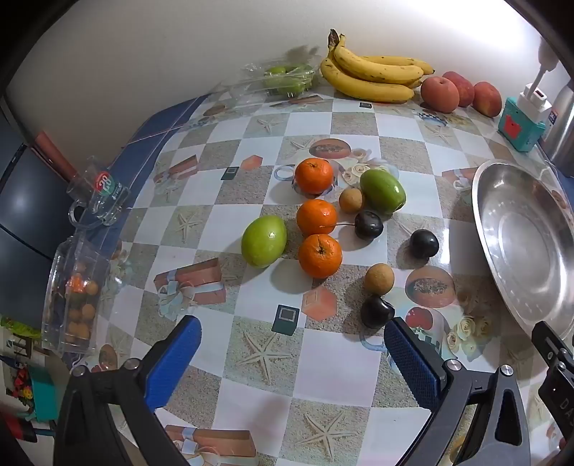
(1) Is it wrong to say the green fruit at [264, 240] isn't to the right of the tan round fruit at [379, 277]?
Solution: no
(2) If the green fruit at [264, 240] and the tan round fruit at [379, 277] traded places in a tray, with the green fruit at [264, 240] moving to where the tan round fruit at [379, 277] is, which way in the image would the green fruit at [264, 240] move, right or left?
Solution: right
